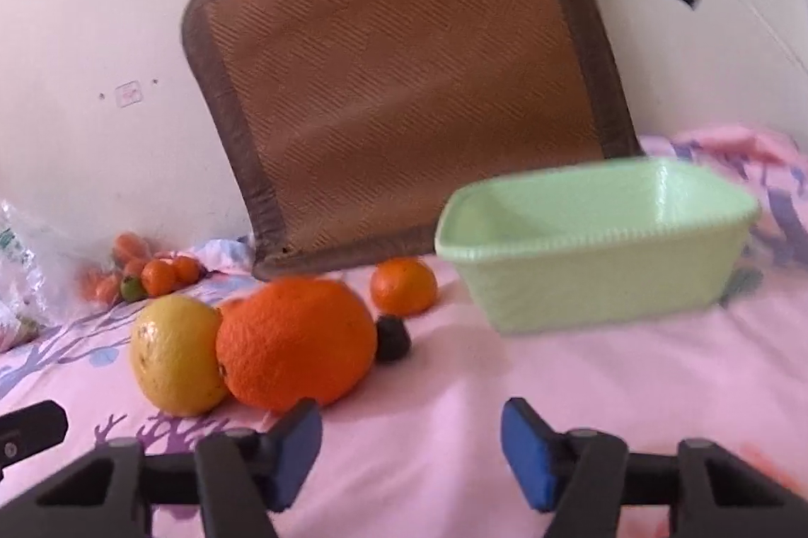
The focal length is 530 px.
object width the small orange at x=402, y=285	1.6 inches.
foreground pick, the yellow fruit at x=174, y=362 vs the small orange at x=402, y=285	The yellow fruit.
real distance the yellow fruit at x=174, y=362 to the light green basket at x=615, y=241	8.3 inches.
range to the light green basket	8.6 inches.
